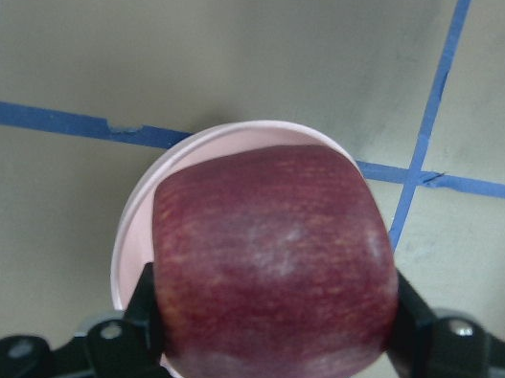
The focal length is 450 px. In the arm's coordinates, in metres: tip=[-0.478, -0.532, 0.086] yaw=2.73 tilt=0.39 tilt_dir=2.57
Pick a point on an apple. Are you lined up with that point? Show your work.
Apple: at (276, 268)
Spot straight below the gripper: (268, 283)
Gap right in the picture ≈ -0.013 m
Gap up in the picture ≈ 0.024 m
Picture right, in the arm's axes = (cos(yaw), sin(yaw)) = (cos(2.73), sin(2.73)) = (-0.916, 0.400)
Picture up, in the arm's axes = (-sin(yaw), cos(yaw)) = (-0.400, -0.916)
Move = gap right × picture right + gap up × picture up = -0.013 × (-0.916, 0.400) + 0.024 × (-0.400, -0.916) = (0.002, -0.027) m
New position = tip + move = (-0.478, -0.532) + (0.002, -0.027) = (-0.476, -0.559) m
Length of the move = √(0.002² + (-0.027)²) = 0.027 m
Lined up (within 0.02 m)? 0.027 ≥ 0.02, so no
